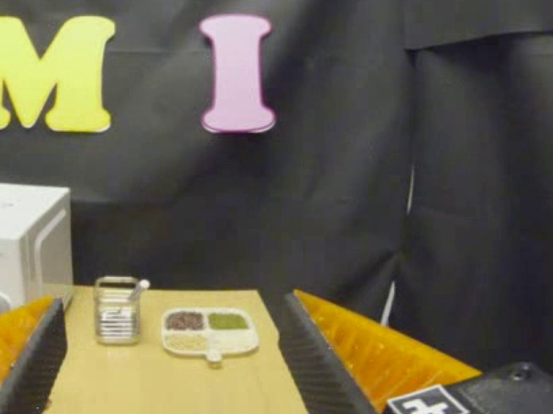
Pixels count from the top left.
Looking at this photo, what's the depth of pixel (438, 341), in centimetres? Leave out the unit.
90

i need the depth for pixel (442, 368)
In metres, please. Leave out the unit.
0.11

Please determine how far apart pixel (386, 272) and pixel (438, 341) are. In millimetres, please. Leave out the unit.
260

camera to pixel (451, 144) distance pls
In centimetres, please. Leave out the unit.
89

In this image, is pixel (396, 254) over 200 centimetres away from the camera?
no

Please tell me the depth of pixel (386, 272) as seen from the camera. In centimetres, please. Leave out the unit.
109

